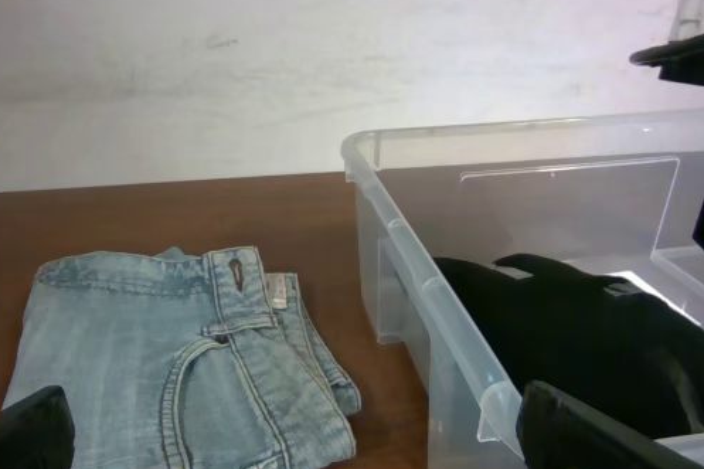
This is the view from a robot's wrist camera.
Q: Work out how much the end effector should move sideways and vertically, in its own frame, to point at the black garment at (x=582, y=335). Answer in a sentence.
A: Go 154 mm to the right and 80 mm down.
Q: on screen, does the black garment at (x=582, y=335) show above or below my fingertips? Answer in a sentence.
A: The black garment at (x=582, y=335) appears above the fingertips in the photo.
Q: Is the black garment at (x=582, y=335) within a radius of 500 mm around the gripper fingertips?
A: Yes
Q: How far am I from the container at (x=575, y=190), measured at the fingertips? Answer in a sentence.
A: Distance is 377 mm.
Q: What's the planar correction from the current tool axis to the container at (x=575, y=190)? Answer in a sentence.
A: To center the container at (x=575, y=190) on the tool axis, the gripper moves 231 mm to the right and 53 mm down.
